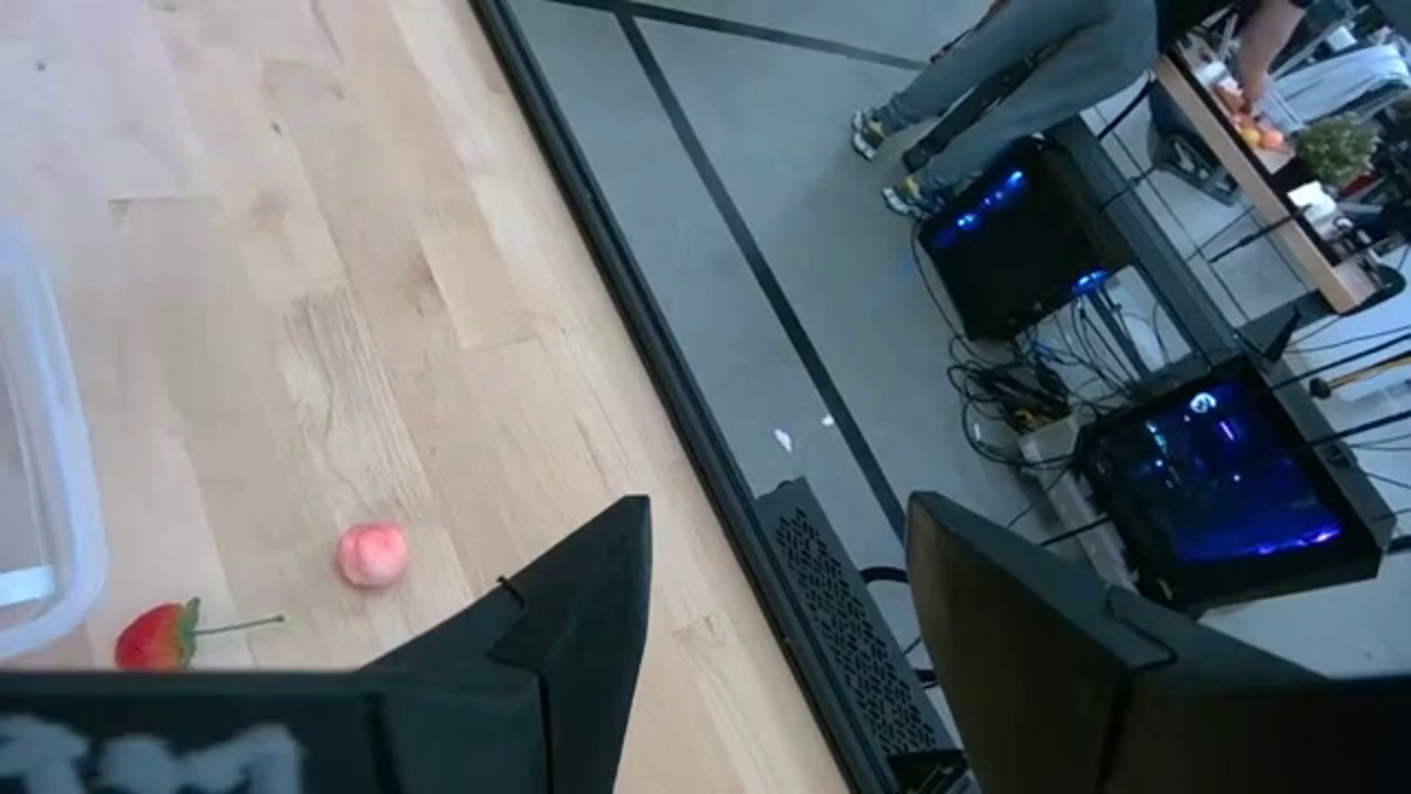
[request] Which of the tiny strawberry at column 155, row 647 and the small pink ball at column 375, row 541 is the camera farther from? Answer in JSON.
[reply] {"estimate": "small pink ball"}
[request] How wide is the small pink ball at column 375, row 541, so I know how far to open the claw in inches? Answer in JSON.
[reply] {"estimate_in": 1.2}
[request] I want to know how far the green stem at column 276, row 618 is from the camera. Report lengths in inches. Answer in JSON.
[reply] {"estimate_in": 12.0}
